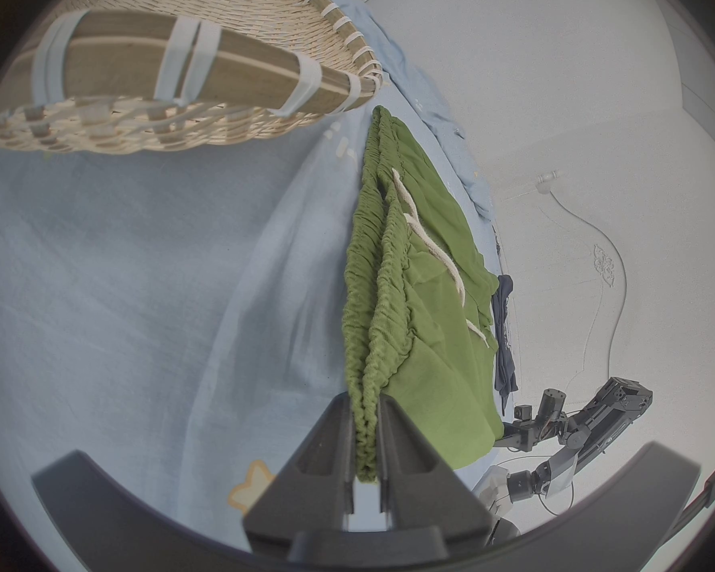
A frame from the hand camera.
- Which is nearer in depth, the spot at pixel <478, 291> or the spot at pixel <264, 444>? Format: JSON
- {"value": "spot at pixel <264, 444>"}
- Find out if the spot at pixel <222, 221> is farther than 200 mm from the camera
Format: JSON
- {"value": false}
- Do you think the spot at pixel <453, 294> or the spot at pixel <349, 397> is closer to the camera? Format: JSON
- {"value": "spot at pixel <349, 397>"}
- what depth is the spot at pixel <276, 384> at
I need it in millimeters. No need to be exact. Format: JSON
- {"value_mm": 89}
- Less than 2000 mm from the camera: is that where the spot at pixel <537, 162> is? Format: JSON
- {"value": true}
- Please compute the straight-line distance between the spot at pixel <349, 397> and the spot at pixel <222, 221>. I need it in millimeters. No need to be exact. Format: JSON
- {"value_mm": 97}
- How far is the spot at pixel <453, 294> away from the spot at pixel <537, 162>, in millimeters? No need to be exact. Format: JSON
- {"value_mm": 1788}
